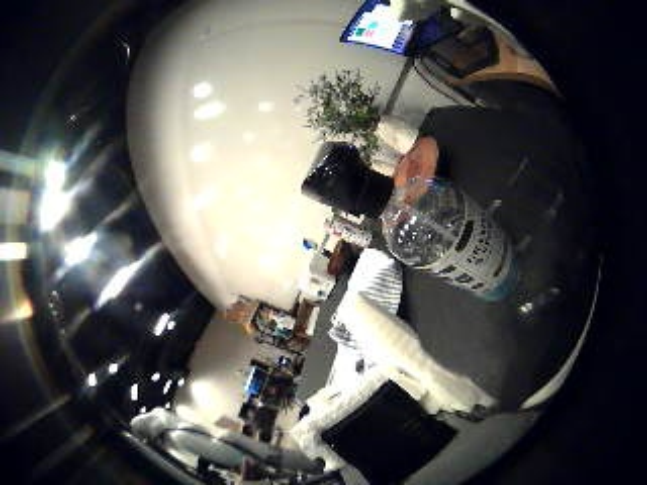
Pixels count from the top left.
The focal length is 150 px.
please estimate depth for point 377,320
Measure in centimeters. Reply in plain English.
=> It's roughly 19.8 cm from the lens.
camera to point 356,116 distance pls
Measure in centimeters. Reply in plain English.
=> It's roughly 37.4 cm from the lens.
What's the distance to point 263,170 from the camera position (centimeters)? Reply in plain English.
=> The depth is 94.8 cm.
